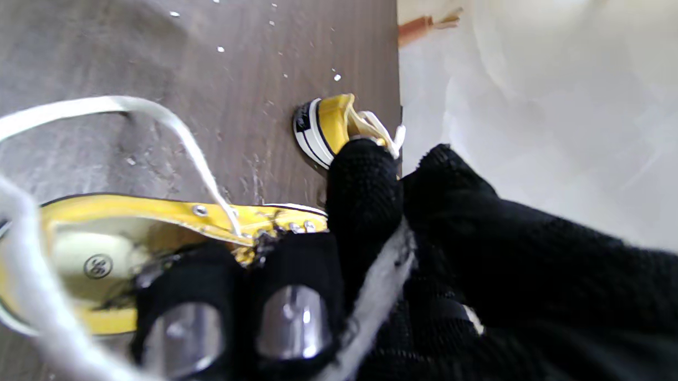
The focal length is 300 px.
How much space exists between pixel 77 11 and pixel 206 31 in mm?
95

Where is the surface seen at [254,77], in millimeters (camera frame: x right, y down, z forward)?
(-81, -108, 292)

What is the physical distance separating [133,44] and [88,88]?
0.046 metres

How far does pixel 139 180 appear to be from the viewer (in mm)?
182

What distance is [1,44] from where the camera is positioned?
0.450ft

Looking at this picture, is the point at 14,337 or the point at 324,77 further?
the point at 324,77

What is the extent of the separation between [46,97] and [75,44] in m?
0.037

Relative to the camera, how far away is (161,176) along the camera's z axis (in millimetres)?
194

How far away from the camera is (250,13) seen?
0.308 m

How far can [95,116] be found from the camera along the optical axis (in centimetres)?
16.7

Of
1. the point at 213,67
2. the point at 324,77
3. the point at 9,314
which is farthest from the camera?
the point at 324,77

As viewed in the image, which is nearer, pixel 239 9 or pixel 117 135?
pixel 117 135

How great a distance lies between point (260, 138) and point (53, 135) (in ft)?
0.494

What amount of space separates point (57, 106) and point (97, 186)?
44mm

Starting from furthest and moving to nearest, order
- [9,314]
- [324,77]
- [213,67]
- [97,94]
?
[324,77] > [213,67] > [97,94] > [9,314]

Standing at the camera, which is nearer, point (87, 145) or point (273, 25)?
point (87, 145)

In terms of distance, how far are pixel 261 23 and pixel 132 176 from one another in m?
0.223

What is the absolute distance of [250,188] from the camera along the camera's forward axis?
0.847 feet

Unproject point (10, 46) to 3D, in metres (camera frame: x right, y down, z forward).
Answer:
(-0.155, -0.068, 0.140)

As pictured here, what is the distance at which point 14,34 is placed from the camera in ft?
0.466

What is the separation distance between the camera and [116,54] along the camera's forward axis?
0.183 meters

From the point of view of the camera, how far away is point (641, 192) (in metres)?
0.395

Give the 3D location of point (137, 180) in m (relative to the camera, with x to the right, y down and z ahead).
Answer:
(-0.121, -0.006, 0.181)
